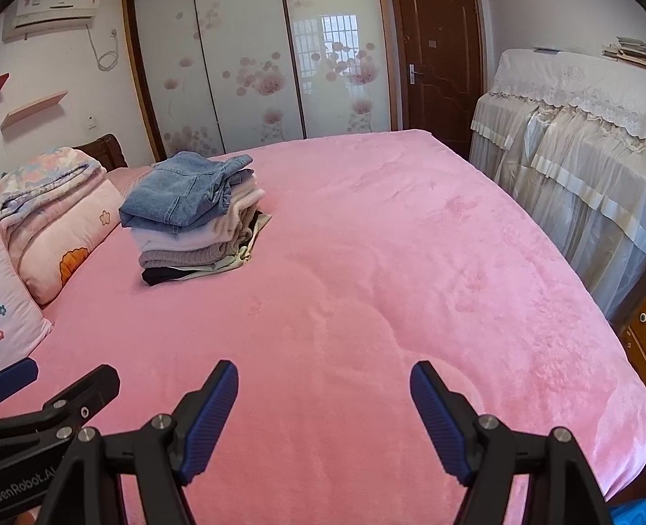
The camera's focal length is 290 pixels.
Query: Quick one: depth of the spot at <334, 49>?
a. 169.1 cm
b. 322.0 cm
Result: a
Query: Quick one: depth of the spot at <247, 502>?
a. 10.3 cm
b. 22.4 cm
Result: b
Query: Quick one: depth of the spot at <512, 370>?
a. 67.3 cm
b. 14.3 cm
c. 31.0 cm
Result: c
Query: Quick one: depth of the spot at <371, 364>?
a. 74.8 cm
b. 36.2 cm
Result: b
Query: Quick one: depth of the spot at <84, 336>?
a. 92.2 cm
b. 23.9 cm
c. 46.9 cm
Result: c
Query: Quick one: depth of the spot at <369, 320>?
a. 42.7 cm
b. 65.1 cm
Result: a
